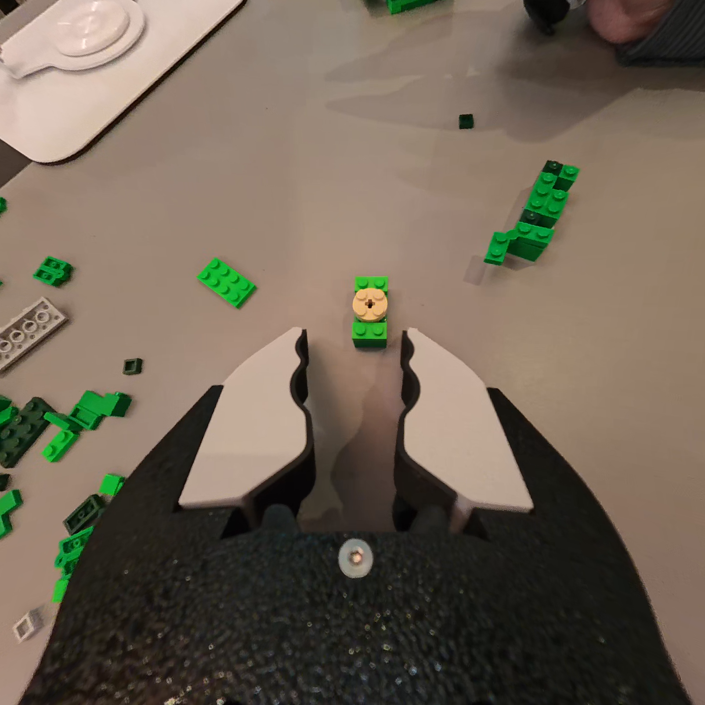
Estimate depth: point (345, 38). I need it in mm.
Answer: 217 millimeters
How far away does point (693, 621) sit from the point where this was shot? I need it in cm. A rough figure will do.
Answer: 10 centimeters
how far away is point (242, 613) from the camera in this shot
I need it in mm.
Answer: 43 millimeters
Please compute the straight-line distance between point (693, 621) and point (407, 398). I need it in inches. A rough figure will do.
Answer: 5 inches
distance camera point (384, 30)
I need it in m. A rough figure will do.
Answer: 0.21 meters
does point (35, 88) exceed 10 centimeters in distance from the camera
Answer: Yes
